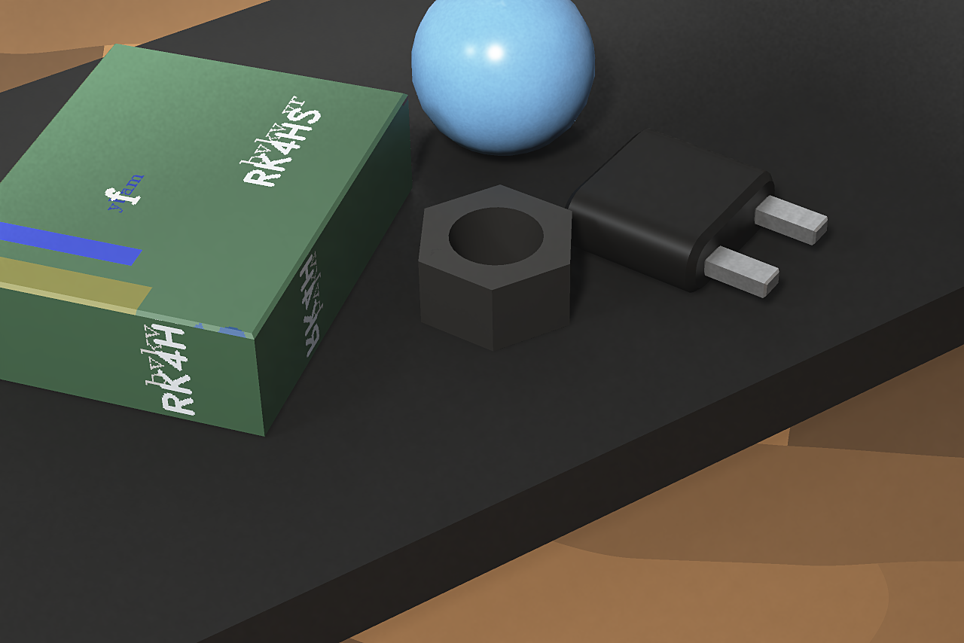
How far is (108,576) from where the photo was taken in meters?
0.44

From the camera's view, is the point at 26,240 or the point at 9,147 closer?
the point at 26,240

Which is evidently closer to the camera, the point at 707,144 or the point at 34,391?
the point at 34,391

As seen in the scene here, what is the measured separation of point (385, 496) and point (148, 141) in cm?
10.3

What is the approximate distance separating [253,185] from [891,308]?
14.0 centimetres

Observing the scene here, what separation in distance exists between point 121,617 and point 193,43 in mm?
198

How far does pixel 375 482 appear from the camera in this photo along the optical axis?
458 millimetres

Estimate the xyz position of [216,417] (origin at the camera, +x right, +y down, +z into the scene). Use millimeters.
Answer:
(-54, 20, 469)

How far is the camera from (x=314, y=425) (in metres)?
0.47

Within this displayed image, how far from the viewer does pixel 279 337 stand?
465 mm

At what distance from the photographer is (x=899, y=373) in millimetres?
507

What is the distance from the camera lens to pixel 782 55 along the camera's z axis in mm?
574

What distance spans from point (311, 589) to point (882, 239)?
161mm

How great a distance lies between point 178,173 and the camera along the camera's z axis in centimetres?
49.3

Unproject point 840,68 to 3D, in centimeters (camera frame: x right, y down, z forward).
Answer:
(8.9, -6.3, 56.9)

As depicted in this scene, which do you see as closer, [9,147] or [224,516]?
[224,516]

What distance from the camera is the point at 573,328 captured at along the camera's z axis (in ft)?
1.62
